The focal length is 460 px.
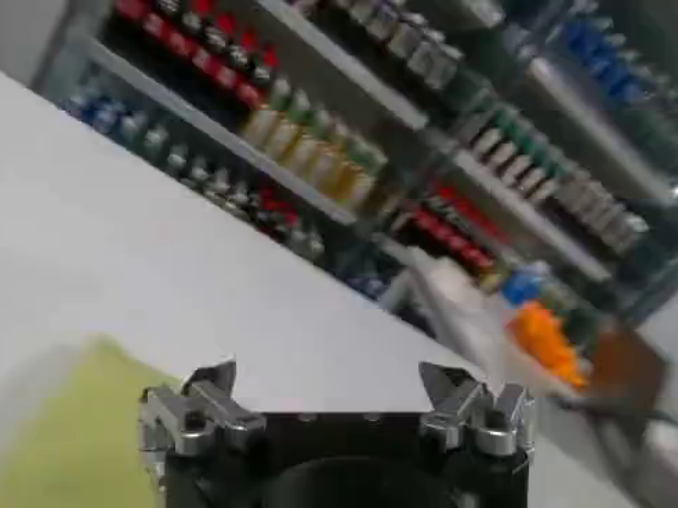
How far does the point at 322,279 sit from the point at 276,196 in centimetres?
84.6

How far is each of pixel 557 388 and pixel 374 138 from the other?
38.30 inches

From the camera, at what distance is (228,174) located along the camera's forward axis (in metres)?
1.46

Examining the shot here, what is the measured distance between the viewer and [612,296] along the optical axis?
1761 mm

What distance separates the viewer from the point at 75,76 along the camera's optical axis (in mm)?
1256

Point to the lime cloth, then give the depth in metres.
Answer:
(82, 436), 0.244 metres

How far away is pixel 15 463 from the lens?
210 mm

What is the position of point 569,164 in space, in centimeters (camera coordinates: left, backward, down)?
(-76.2, -157.4, -29.5)

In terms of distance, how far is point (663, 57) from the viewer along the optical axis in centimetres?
154.8

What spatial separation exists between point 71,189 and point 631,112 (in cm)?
172.8

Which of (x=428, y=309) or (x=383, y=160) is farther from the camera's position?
(x=383, y=160)

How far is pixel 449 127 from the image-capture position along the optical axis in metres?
1.29

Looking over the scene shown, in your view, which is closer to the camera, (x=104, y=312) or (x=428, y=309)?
(x=104, y=312)

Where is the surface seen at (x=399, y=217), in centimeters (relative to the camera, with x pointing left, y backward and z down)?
(-17.8, -138.3, -10.9)

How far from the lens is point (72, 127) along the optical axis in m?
0.53

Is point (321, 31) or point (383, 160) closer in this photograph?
point (321, 31)

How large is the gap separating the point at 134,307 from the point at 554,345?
1141 mm

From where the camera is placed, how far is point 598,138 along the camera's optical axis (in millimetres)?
1590
